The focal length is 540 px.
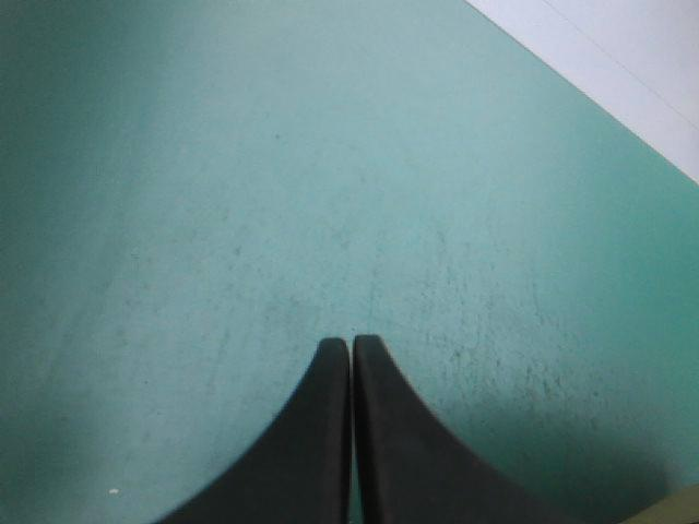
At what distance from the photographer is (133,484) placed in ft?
0.781

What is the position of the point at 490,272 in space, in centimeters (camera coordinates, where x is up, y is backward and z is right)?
(-2.9, -42.0, 11.3)

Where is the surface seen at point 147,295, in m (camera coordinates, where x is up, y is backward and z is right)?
(-0.030, -0.267, -0.097)

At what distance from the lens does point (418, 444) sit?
0.247ft

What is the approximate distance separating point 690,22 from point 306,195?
1.539 ft

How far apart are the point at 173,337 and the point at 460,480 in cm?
22.5

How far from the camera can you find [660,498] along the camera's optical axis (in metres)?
0.446

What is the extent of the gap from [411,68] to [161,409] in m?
0.324

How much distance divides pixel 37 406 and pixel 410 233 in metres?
0.246

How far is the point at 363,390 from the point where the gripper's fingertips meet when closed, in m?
0.028

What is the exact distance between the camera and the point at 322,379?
96 mm

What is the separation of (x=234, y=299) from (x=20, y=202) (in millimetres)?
110

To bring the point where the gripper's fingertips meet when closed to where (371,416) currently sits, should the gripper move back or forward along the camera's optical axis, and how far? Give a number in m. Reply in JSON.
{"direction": "back", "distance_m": 0.036}

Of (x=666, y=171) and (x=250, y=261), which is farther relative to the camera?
(x=666, y=171)

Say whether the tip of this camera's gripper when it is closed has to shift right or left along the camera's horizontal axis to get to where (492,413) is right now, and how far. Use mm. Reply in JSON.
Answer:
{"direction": "right", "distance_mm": 99}

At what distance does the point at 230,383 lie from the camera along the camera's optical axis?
276 millimetres

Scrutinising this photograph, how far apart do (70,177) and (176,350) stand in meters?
0.099

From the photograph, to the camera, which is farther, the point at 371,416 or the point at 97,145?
the point at 97,145

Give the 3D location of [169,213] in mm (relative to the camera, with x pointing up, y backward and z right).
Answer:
(12, -288, -93)

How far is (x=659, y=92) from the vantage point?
0.614 meters

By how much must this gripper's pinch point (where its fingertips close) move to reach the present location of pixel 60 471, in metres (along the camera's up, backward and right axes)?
(-0.066, -0.105, -0.119)

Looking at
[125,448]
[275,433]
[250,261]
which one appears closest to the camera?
[275,433]

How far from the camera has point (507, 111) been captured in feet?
1.663

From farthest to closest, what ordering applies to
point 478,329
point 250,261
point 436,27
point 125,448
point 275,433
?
point 436,27 → point 478,329 → point 250,261 → point 125,448 → point 275,433

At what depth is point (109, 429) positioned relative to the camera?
0.240 m

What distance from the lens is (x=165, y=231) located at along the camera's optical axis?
283 millimetres

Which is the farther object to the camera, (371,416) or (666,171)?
(666,171)
